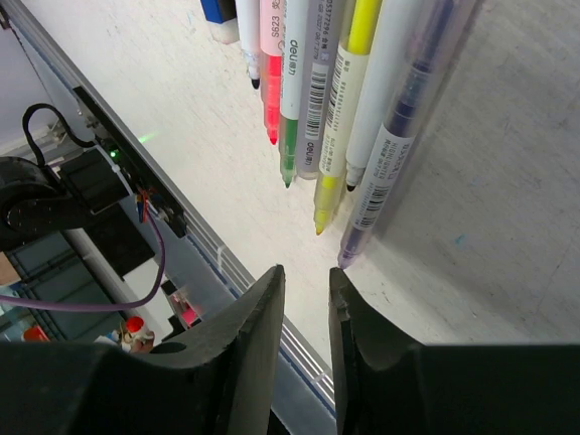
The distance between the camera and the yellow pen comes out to 4 inches.
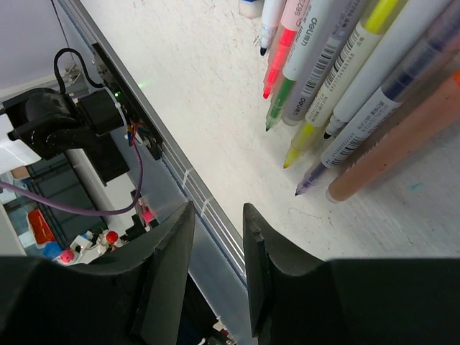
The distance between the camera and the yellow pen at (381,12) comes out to 3 inches.
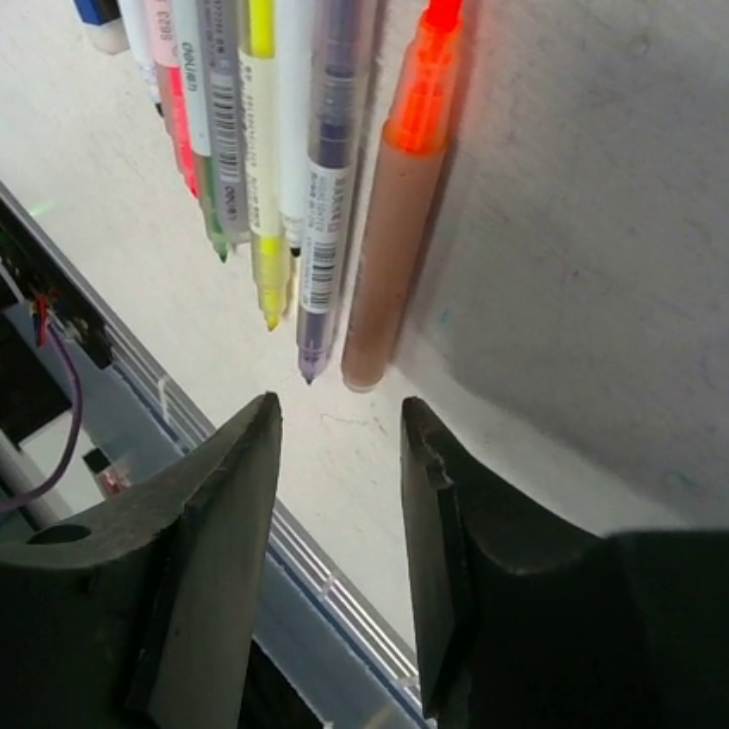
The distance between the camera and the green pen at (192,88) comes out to 6 inches.
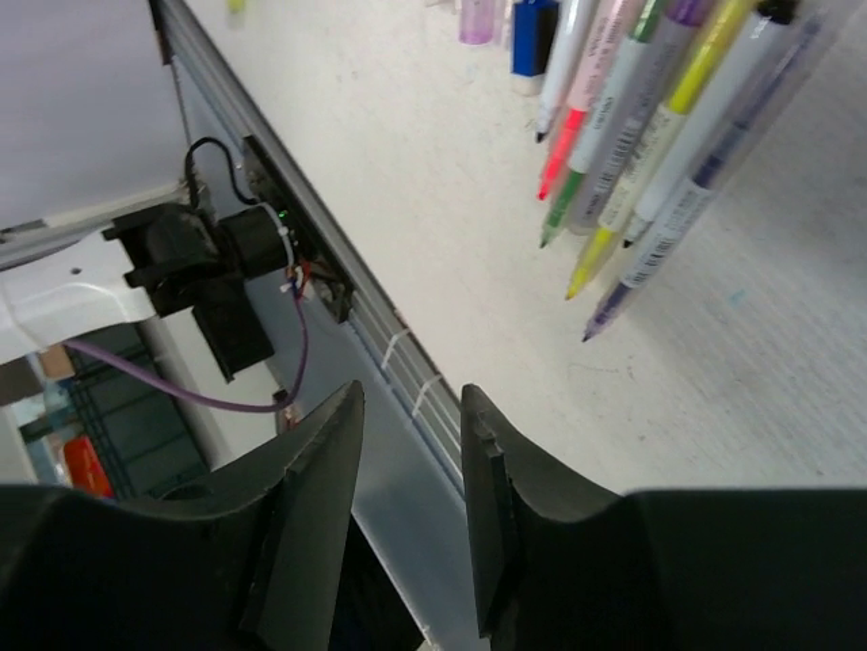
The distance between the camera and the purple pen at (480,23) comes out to 8 inches.
